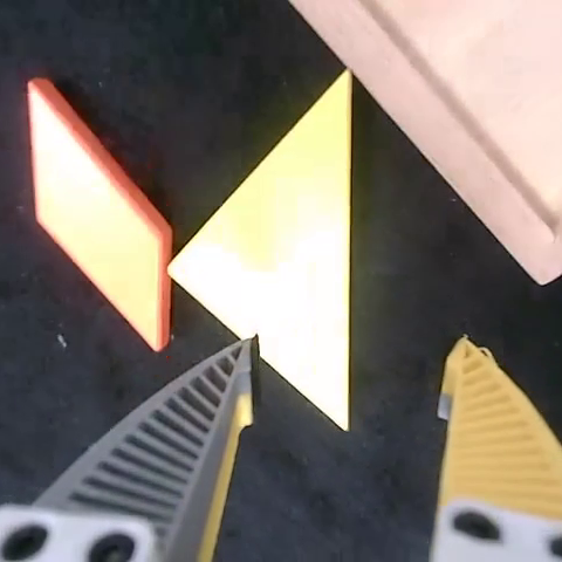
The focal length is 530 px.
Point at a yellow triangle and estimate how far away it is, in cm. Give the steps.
Location: (286, 262)
Edges: (182, 249), (349, 251)
Apparent size = sqrt((349 - 182)**2 + (251 - 249)**2) = 167 px
Actual size ~ 4.6 cm
Distance = focal length * actual size / apparent size = 530 * 4.6 / 167 = 14.6 cm
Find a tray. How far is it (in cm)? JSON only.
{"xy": [486, 176], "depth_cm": 13.2}
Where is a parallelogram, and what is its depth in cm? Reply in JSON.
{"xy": [98, 210], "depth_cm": 14.6}
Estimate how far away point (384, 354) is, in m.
0.155
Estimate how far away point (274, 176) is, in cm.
13.9
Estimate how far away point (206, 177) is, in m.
0.142
